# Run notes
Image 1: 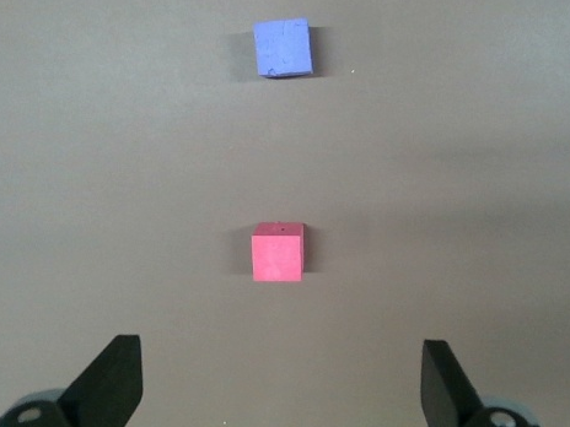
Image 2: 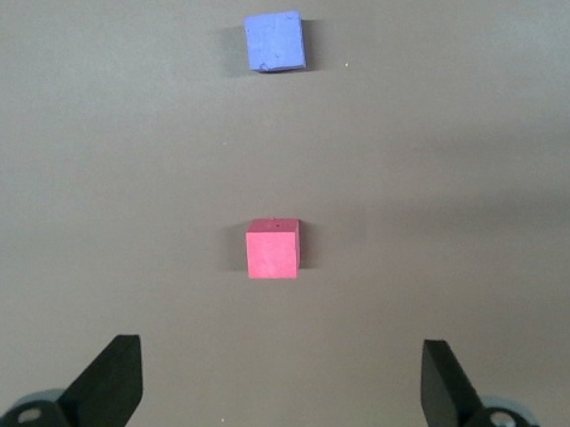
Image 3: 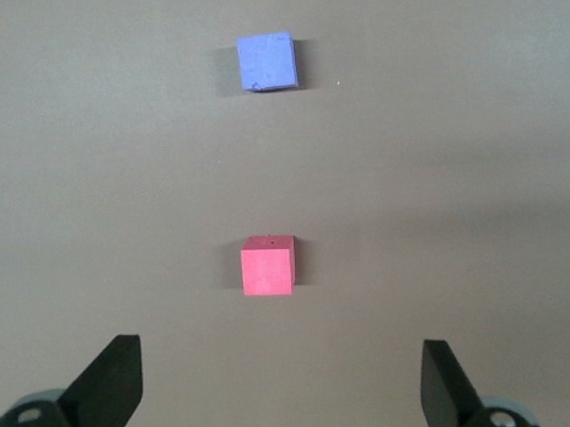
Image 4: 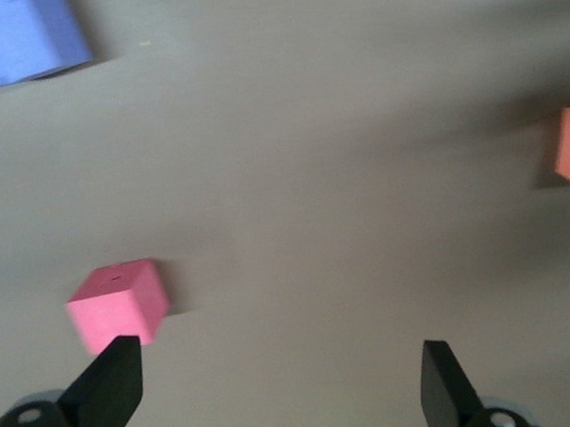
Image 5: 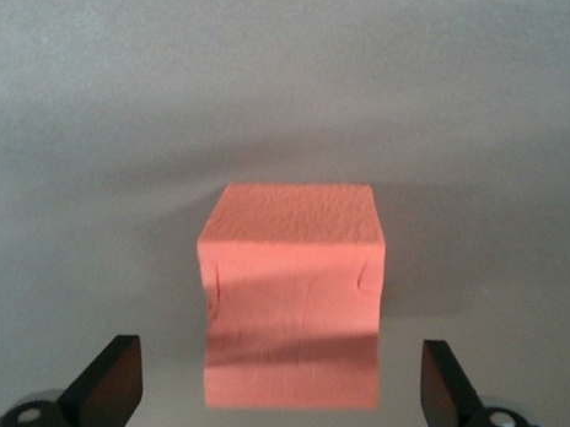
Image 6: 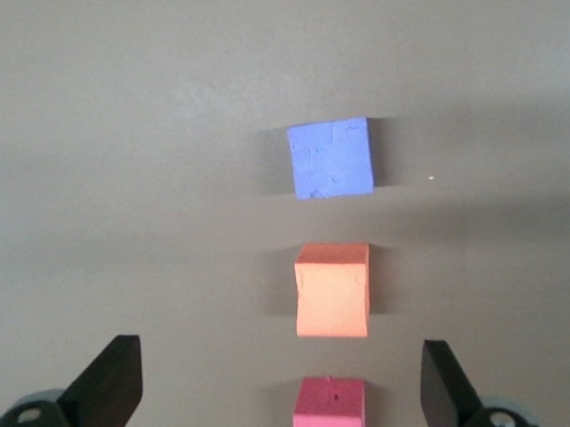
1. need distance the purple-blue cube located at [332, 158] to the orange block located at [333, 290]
0.106 m
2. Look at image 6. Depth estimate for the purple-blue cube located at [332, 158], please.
0.367 m
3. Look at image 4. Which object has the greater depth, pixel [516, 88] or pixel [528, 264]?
Pixel [528, 264]
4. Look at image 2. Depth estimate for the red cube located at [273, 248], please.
0.583 m
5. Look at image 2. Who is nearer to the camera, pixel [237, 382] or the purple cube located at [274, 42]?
The purple cube located at [274, 42]
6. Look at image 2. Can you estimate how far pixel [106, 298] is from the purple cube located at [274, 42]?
0.423 m
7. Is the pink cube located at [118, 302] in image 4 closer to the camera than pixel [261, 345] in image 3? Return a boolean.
True
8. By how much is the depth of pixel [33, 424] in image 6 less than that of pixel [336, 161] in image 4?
0.335 m
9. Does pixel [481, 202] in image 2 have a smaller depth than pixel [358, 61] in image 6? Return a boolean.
False
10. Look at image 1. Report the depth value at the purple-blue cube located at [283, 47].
0.529 m
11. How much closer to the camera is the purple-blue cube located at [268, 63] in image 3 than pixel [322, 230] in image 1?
0.106 m
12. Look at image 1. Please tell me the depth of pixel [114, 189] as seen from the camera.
0.650 m
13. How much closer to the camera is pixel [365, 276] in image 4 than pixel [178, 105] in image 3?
0.125 m
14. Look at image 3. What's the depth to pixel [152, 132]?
0.623 m
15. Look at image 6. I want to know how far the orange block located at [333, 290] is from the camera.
0.388 m
